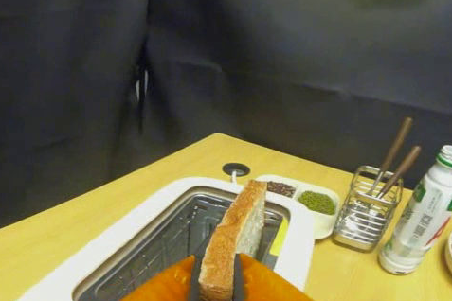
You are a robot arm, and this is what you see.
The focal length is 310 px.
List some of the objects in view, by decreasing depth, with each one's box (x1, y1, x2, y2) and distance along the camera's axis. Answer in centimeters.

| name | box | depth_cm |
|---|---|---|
| white bowl | [255, 174, 341, 241] | 42.5 |
| metal wire basket | [334, 166, 403, 252] | 38.6 |

